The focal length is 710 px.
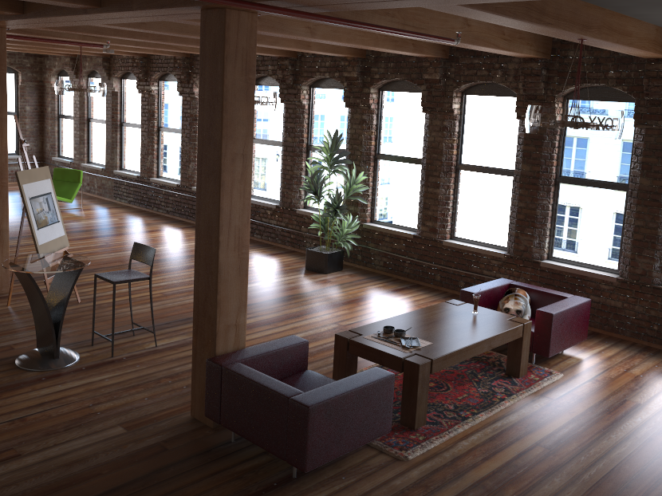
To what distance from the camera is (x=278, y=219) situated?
11.9 meters

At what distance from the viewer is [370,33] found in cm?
799

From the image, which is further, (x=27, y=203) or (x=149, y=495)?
(x=27, y=203)

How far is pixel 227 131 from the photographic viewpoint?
5016 mm

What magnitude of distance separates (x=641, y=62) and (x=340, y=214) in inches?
176

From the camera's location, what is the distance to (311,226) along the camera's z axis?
34.9 ft

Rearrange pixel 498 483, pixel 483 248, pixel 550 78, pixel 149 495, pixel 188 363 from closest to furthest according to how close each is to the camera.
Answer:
pixel 149 495 → pixel 498 483 → pixel 188 363 → pixel 550 78 → pixel 483 248

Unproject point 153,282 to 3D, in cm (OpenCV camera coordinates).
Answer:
(-231, 45, 937)

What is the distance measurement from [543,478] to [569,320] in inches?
95.8

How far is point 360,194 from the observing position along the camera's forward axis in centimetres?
1058

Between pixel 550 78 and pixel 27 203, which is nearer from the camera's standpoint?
pixel 27 203

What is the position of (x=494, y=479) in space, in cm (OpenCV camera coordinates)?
(112, 158, 489)

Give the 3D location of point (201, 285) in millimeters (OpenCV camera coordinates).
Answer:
(-965, 279, 5347)

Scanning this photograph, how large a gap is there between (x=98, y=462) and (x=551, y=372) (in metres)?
4.15

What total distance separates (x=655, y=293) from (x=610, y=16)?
331cm

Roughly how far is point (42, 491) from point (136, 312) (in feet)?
12.1

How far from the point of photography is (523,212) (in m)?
8.69

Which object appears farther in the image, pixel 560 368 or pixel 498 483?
pixel 560 368

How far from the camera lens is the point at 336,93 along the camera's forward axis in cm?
1095

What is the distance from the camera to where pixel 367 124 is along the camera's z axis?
1037 centimetres

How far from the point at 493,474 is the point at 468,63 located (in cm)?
565

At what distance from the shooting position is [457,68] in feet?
29.7

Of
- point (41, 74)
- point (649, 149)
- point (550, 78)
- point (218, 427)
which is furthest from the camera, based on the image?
point (41, 74)
